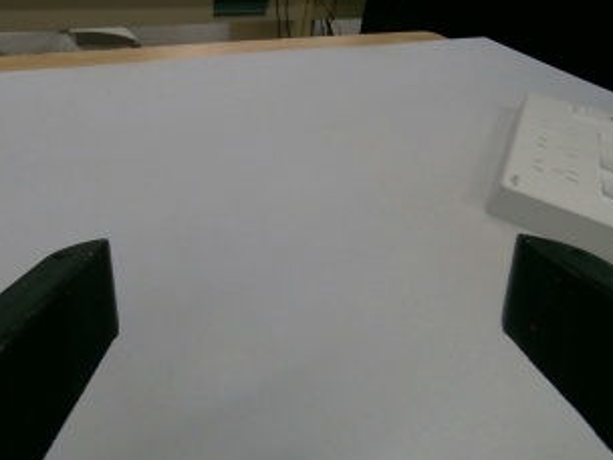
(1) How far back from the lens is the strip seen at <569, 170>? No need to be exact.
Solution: around 13 in
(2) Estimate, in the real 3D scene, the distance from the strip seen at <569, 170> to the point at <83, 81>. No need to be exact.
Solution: around 15 in
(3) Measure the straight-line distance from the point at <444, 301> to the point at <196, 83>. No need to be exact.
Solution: around 11 in
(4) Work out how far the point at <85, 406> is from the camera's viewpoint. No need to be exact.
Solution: around 6 in
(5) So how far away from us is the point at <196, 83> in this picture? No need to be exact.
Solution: around 16 in
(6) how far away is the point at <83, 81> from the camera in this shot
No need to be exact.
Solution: around 14 in
